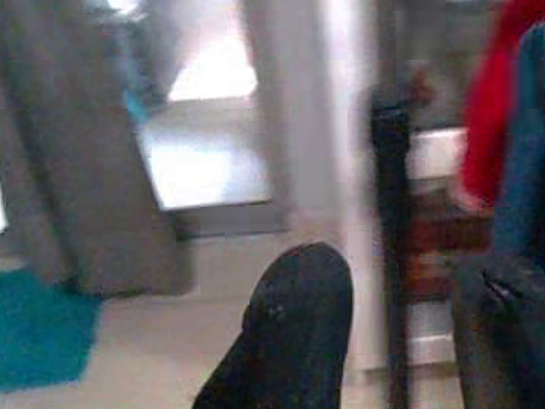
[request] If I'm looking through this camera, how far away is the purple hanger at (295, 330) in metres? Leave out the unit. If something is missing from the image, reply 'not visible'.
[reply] not visible
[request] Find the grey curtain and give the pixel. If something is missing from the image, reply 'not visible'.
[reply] (28, 94)
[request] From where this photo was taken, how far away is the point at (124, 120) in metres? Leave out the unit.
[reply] 1.000
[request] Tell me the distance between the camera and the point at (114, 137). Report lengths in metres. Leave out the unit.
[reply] 1.017
